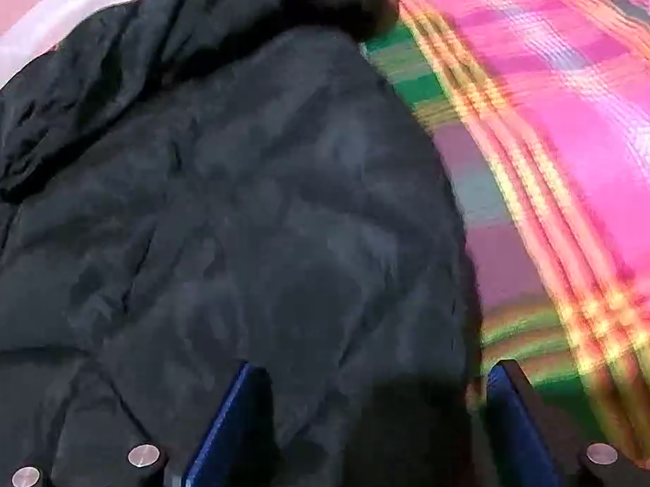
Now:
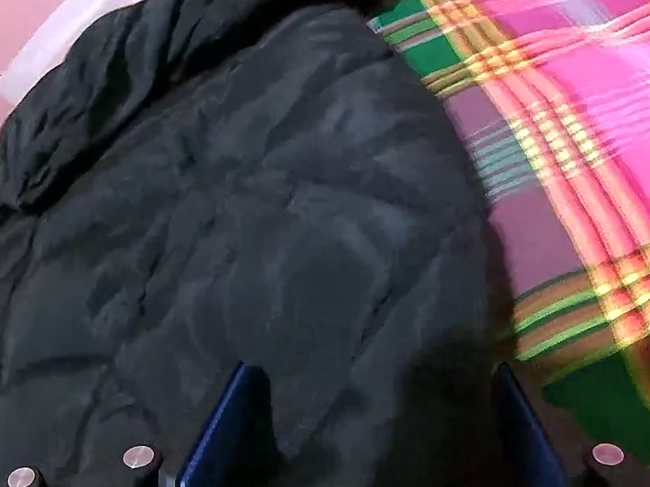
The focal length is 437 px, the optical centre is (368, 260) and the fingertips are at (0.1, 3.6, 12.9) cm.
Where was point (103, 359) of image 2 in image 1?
[82, 352]
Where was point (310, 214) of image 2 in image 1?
[303, 228]
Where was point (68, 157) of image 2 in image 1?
[55, 147]
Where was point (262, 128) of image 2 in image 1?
[256, 141]
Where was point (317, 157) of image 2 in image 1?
[310, 175]
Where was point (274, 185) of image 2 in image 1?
[268, 198]
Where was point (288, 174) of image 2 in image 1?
[281, 189]
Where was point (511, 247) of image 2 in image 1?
[482, 275]
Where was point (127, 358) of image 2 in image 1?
[110, 352]
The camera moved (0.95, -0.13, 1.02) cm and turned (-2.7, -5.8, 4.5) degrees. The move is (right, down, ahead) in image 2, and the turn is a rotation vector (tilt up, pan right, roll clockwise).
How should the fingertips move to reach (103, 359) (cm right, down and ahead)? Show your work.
In image 1: (82, 352)
Lens distortion: too large to triangulate
Estimated depth ≈ 14.9 cm
Right of the camera ≈ -10.6 cm
Down from the camera ≈ 4.0 cm
Offset = (right, down, depth) − fingertips = (-10.6, 4.0, 14.9) − (0.1, 3.6, 12.9) = (-10.7, 0.4, 2.0) cm
Would the fingertips close on that exact spot? no
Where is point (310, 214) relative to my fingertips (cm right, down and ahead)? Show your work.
In image 1: (303, 228)
Lens distortion: small
Corrected for the turn = (303, 228) rotated by (2.7, 5.8, -4.5) degrees = (344, 211)
Shift in x = 344 − 310 = 34 px
Pixels from centre = 344 − 368 = -24 px
Depth = (focal length × move right − pixels from centre × move ahead) ÷ shift = (437 × 0.95 − (-24) × 1.02) ÷ 34 = (415.15 − (-24.48)) ÷ 34 = 439.63 ÷ 34 = 12.9 cm
Right of the camera = (x − centre x) × depth ÷ focal length = (310 − 368) × 12.9 ÷ 437 = -1.7 cm
Down from the camera = (y − centre y) × depth ÷ focal length = (214 − 260) × 12.9 ÷ 437 = -1.4 cm
Offset = (right, down, depth) − fingertips = (-1.7, -1.4, 12.9) − (0.1, 3.6, 12.9) = (-1.8, -5.0, 0.0) cm
Would the fingertips close on that exact spot? no
